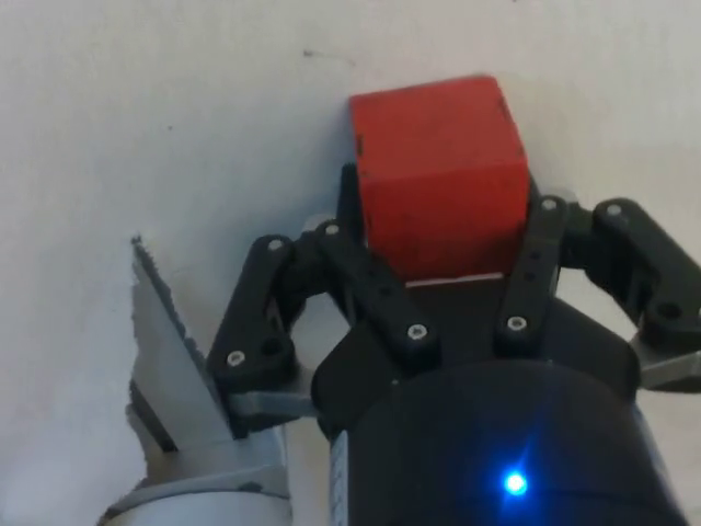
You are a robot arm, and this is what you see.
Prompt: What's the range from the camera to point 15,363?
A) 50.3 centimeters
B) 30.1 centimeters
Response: B) 30.1 centimeters

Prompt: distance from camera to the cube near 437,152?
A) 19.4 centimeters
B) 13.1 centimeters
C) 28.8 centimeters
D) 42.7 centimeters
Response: A) 19.4 centimeters

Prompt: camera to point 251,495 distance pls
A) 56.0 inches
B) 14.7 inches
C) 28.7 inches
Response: B) 14.7 inches

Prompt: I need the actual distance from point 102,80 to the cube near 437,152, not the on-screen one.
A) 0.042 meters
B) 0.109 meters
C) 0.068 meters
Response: B) 0.109 meters

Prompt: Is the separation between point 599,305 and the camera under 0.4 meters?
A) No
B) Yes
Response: B) Yes

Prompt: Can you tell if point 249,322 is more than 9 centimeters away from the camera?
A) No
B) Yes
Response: B) Yes

